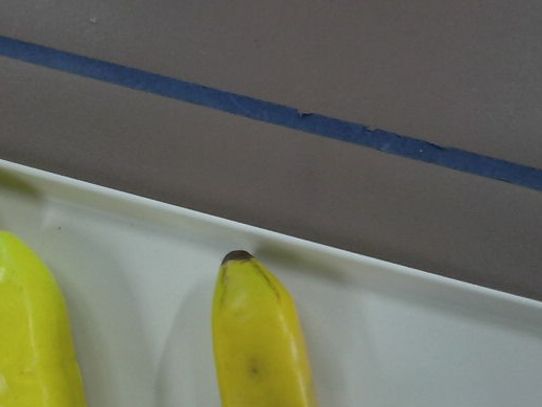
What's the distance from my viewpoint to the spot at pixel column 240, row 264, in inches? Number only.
7.2
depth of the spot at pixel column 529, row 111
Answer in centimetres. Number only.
22.1
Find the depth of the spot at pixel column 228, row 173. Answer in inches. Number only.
8.5
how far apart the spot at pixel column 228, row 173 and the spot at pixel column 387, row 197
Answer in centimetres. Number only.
7.1
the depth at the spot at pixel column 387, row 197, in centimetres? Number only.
21.3
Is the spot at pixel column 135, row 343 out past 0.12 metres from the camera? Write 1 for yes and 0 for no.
1
